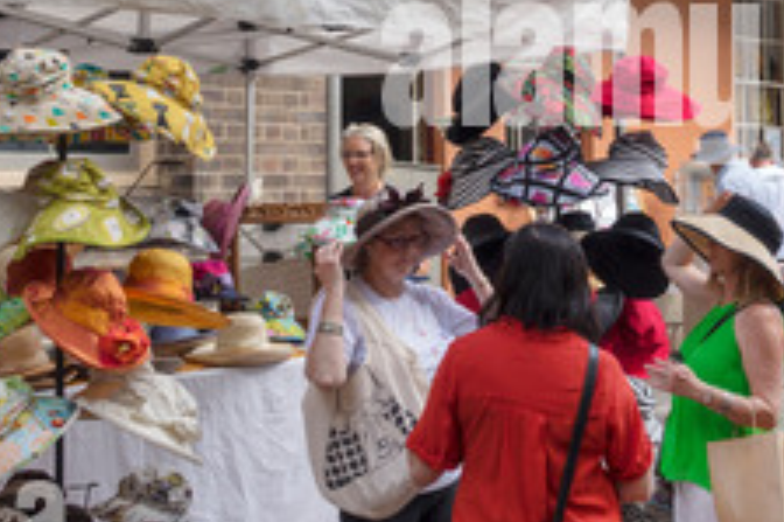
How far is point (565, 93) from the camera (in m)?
4.953
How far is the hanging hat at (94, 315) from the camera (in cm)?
406.6
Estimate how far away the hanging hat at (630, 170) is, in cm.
478.9
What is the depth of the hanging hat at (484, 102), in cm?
490.6
